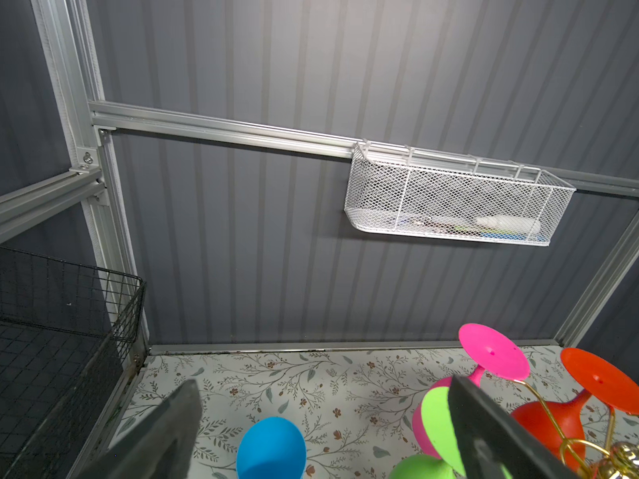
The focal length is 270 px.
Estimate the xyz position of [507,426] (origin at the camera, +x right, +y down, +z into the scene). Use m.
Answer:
(0.049, 0.045, 0.068)

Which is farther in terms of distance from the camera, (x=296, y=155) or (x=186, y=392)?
(x=296, y=155)

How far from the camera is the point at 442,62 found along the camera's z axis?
46.0cm

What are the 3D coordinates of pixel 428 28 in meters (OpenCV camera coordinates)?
(0.179, -0.322, 0.435)

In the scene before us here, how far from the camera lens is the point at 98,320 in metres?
0.51

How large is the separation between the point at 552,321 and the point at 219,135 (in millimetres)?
1027

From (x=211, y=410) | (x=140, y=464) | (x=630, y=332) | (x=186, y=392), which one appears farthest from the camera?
(x=630, y=332)

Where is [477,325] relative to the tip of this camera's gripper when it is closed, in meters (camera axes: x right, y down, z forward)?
(0.203, 0.053, 0.248)

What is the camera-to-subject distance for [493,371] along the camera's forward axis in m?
0.29

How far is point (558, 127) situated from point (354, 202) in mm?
459

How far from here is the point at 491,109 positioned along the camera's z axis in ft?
1.65

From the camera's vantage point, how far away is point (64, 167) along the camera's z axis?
0.41 meters

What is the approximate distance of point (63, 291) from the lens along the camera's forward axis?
1.368 feet

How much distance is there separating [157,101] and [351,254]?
0.45 m

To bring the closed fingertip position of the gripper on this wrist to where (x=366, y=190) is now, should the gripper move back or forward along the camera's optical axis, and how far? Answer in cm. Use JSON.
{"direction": "forward", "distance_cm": 32.7}

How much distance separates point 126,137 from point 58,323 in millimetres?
290

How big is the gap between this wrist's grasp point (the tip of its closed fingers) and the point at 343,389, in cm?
55.5

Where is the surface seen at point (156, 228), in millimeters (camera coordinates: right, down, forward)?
(-317, -19, 531)

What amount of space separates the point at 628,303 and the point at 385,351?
2.142 ft

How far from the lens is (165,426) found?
74 millimetres

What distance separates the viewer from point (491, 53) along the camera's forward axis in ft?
1.51

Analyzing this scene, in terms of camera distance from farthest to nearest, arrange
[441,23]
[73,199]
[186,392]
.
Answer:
1. [441,23]
2. [73,199]
3. [186,392]

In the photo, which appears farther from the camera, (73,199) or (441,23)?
(441,23)

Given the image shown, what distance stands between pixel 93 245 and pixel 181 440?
1.761 feet

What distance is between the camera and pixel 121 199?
1.627ft

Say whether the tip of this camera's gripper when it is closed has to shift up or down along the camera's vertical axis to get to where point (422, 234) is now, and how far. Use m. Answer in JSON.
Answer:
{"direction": "up", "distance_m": 0.058}

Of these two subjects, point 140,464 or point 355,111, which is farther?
point 355,111
